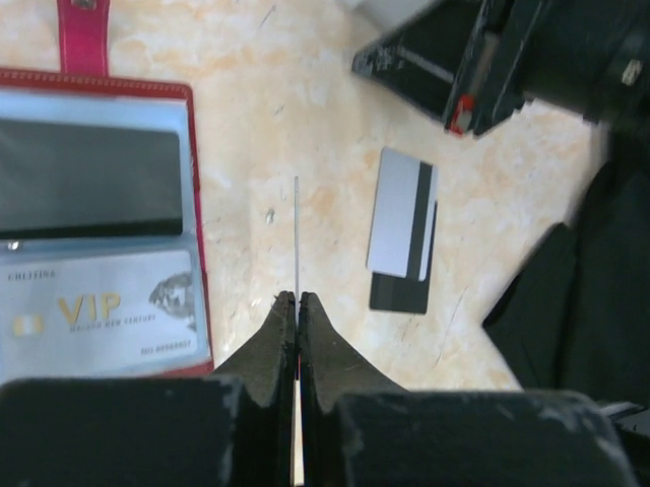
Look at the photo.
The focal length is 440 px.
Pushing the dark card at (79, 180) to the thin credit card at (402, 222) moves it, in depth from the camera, farther
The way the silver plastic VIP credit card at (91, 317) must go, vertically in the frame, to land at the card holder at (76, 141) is up.
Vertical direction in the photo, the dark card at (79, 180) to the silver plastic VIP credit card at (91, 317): down.
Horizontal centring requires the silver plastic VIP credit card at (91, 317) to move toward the right.
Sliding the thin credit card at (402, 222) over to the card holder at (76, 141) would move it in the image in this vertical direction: up.
